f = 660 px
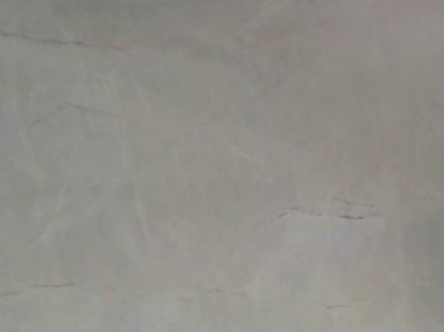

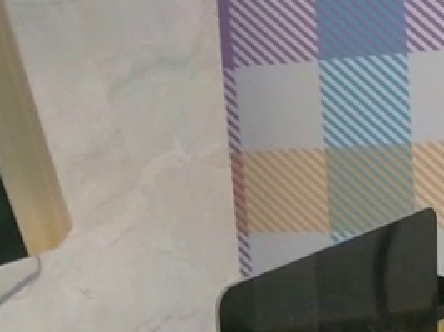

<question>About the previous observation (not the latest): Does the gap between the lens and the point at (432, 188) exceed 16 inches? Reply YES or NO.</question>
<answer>NO.</answer>
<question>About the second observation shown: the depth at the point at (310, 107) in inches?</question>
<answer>26.0 inches.</answer>
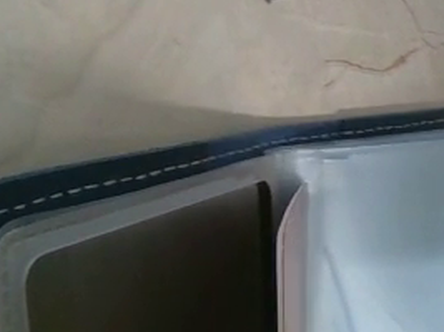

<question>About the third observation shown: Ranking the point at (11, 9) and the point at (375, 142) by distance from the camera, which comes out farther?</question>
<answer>The point at (375, 142).</answer>
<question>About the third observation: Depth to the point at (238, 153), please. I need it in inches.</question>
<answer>4.7 inches.</answer>
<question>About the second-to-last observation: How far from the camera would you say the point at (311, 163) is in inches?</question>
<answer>26.3 inches.</answer>
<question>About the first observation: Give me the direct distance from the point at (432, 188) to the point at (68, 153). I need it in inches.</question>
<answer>4.9 inches.</answer>
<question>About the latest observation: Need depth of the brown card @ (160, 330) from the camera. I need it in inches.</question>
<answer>4.3 inches.</answer>
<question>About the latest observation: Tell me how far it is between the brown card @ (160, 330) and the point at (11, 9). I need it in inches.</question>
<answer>2.2 inches.</answer>
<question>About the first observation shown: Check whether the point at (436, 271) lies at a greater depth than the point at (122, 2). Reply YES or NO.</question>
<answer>YES.</answer>
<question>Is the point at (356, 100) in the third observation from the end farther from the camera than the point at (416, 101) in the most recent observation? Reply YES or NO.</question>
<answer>YES.</answer>
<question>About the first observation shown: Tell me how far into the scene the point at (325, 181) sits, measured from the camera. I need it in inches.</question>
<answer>7.6 inches.</answer>
